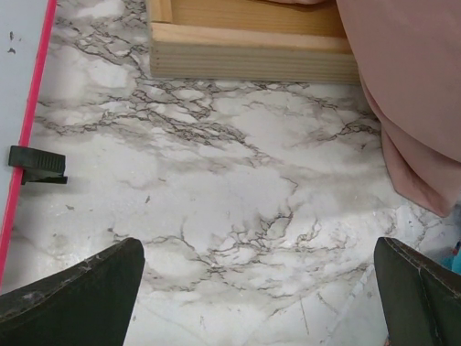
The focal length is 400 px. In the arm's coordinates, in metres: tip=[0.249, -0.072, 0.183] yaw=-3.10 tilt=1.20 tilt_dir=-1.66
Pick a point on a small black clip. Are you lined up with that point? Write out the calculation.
Small black clip: at (43, 164)
Where the gripper would land if lowered straight down: (199, 286)
Error right in the picture ≈ -0.109 m
Error up in the picture ≈ 0.070 m
Picture right, in the arm's axes = (cos(yaw), sin(yaw)) = (cos(-3.10), sin(-3.10)) = (-0.999, -0.042)
Picture up, in the arm's axes = (-sin(yaw), cos(yaw)) = (0.042, -0.999)
Move = error right × picture right + error up × picture up = -0.109 × (-0.999, -0.042) + 0.070 × (0.042, -0.999) = (0.112, -0.065) m
Target = tip + move = (0.249, -0.072) + (0.112, -0.065) = (0.361, -0.137) m
Length of the move = √(0.112² + (-0.065)²) = 0.129 m
Lined up (within 0.02 m)? 0.129 ≥ 0.02, so no
